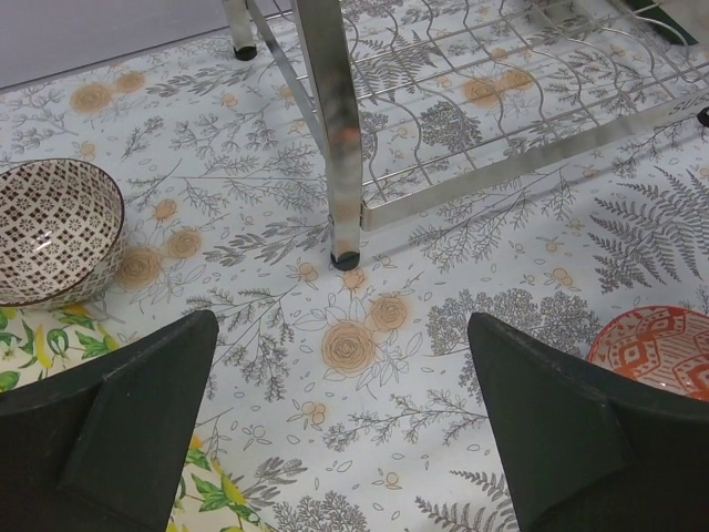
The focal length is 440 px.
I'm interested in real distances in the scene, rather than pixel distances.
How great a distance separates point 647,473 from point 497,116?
40.6 cm

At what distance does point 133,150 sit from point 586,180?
0.411m

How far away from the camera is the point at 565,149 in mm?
318

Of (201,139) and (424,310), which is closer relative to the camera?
(424,310)

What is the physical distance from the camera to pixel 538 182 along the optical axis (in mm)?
382

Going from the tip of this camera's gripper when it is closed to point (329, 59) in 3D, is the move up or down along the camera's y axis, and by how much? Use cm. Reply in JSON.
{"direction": "up", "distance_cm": 11.5}

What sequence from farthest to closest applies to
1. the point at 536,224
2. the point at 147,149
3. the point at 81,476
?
1. the point at 147,149
2. the point at 536,224
3. the point at 81,476

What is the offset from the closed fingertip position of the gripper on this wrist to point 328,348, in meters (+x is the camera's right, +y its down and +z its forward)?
(-0.011, 0.040, 0.171)

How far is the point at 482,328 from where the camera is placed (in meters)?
0.137

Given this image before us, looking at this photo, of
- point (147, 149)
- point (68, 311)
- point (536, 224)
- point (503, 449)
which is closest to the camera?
point (503, 449)

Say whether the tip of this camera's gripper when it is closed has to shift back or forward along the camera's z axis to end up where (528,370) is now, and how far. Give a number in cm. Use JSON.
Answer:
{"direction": "back", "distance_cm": 4.8}

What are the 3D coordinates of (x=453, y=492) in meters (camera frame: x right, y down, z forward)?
(0.070, 0.145, 0.280)

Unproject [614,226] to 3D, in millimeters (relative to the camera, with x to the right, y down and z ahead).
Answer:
(226, -37, 363)

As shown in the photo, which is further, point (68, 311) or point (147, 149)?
point (147, 149)

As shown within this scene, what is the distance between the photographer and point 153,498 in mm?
104

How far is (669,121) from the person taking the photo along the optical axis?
400 mm

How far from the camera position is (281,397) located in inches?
12.05

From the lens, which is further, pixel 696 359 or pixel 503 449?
pixel 696 359

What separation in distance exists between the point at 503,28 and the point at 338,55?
1.177ft

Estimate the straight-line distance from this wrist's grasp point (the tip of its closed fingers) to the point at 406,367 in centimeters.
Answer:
17.9

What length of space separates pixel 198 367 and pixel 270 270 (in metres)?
0.215

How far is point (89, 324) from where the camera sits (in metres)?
0.316

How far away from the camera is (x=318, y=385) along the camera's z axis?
12.19 inches

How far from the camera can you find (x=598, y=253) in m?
0.352

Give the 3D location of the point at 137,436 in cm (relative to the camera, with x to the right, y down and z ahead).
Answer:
(-4.7, 3.7, 9.7)

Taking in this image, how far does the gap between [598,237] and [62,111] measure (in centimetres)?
50.7

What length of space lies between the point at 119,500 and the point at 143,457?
11 mm
